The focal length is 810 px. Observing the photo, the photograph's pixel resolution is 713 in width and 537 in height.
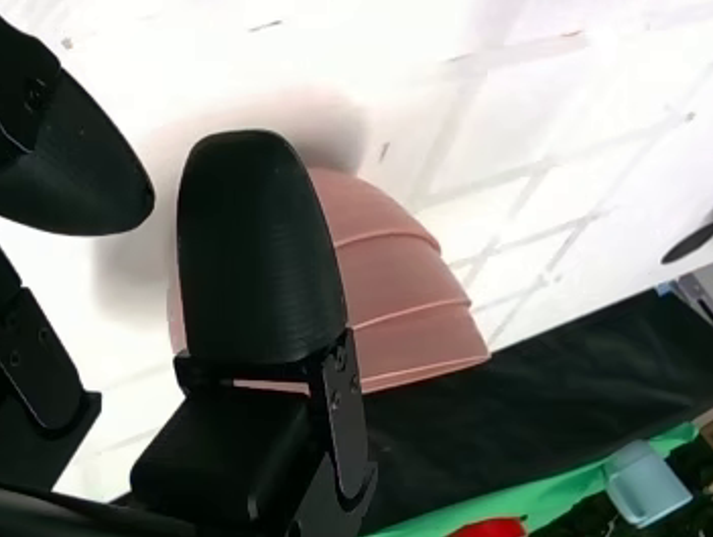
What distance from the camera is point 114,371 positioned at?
42.2cm

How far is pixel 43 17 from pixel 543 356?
2.816 ft

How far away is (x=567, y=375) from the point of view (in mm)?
1005

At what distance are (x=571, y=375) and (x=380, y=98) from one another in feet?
2.427

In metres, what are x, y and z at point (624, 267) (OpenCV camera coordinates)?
(0.240, 0.001, 0.756)

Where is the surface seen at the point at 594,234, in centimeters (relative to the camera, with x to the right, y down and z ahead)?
(17.7, -2.4, 63.0)

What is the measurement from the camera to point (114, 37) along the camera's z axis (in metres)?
0.246

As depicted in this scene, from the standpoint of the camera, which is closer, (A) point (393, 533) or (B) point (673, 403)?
(A) point (393, 533)

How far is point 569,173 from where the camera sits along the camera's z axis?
50.6 cm

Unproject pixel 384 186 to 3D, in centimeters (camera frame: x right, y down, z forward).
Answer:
(1.3, -4.0, 40.6)

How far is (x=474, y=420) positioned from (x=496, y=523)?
131 millimetres

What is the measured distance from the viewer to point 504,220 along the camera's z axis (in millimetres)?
517

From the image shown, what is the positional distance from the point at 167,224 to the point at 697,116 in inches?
14.02

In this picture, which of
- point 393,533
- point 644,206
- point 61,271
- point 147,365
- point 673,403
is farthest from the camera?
point 673,403

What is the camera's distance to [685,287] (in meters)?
1.129

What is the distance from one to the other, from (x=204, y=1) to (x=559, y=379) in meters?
0.829

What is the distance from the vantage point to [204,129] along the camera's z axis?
0.988 feet

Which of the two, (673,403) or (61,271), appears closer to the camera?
(61,271)

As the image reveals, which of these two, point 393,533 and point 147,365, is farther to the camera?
point 393,533

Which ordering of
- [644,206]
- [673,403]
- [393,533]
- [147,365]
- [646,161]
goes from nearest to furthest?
[147,365] < [646,161] < [644,206] < [393,533] < [673,403]

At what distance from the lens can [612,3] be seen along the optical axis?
37.3cm

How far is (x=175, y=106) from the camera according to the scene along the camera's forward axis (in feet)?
0.933

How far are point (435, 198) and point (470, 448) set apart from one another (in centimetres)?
54.3
